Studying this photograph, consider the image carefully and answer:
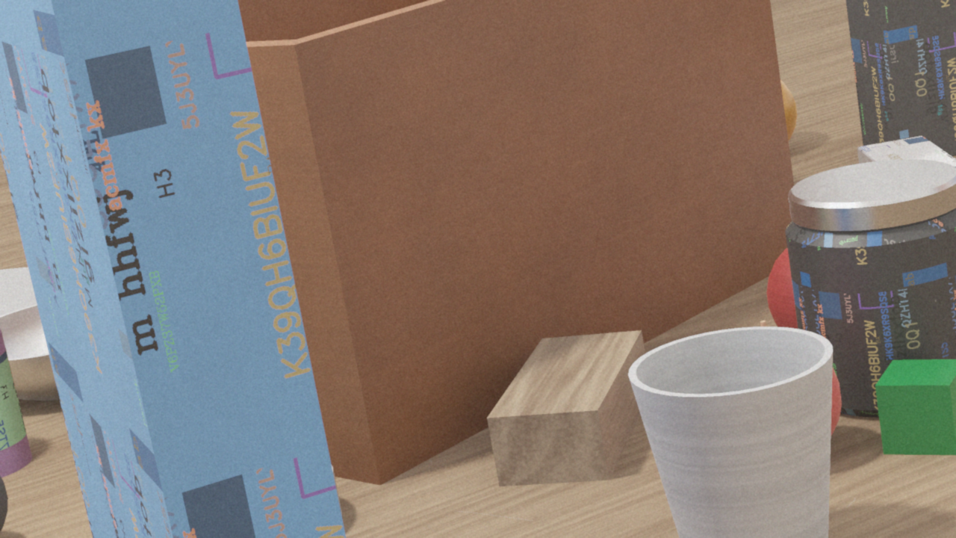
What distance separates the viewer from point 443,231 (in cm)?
94.8

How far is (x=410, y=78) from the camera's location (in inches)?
36.42

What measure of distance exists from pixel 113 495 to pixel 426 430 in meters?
0.287

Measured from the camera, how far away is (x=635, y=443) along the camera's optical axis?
921mm

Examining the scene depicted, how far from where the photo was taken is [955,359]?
0.861 metres

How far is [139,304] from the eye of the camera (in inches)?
22.49

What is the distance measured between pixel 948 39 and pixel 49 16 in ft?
3.046

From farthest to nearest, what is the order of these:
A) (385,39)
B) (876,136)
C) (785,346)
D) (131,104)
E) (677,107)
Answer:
1. (876,136)
2. (677,107)
3. (385,39)
4. (785,346)
5. (131,104)

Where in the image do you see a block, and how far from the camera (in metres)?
(567,411), 0.878 metres

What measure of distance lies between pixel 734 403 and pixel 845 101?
37.98 inches

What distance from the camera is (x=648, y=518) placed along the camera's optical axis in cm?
82.9

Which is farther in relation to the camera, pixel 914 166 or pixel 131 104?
pixel 914 166

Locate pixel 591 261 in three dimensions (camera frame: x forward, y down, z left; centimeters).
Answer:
(103.4, -0.4, -6.2)

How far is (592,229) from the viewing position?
1.033 meters

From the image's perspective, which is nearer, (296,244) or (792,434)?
(792,434)

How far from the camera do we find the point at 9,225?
68.15 inches

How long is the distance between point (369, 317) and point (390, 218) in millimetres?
49

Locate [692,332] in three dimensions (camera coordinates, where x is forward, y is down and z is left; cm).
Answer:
(107.5, 3.6, -12.3)
